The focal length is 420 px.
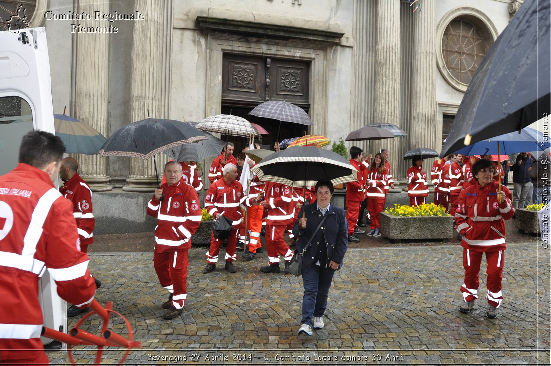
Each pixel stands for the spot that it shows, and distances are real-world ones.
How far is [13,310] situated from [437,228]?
8534mm

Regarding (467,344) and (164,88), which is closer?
(467,344)

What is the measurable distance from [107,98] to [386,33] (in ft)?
26.2

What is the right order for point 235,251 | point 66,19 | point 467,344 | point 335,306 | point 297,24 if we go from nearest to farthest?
point 467,344 → point 335,306 → point 235,251 → point 66,19 → point 297,24

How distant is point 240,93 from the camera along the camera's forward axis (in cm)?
1198

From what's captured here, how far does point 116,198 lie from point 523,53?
388 inches

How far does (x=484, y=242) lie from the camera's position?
5156 millimetres

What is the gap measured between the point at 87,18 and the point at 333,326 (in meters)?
9.31

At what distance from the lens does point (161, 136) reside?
4684 mm

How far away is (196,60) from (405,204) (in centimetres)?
731

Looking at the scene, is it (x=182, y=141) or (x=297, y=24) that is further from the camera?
(x=297, y=24)

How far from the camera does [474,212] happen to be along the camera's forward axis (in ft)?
17.3

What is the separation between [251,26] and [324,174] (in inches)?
311

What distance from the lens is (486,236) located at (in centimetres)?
516

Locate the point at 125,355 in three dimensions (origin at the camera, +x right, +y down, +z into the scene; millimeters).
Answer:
(-971, 1119, 2713)

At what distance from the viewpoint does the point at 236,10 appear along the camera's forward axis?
11438mm

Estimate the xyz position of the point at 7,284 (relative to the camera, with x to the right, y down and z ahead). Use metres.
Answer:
(-1.48, 0.56, 2.31)

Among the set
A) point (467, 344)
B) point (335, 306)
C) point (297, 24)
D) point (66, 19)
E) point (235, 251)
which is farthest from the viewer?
point (297, 24)

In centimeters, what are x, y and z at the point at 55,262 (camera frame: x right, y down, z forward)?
(-128, 46, 243)

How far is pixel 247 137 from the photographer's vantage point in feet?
38.7

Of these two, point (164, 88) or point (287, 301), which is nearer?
point (287, 301)

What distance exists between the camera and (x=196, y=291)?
233 inches

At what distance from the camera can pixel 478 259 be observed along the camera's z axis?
523 cm
